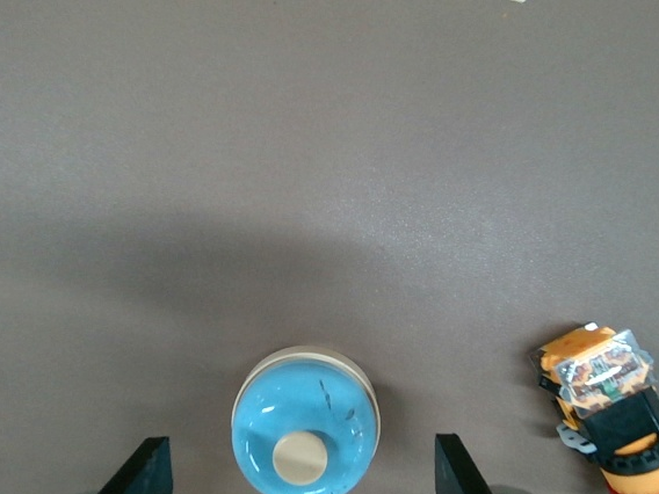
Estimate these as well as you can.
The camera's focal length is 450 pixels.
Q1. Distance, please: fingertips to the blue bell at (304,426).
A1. 6 mm

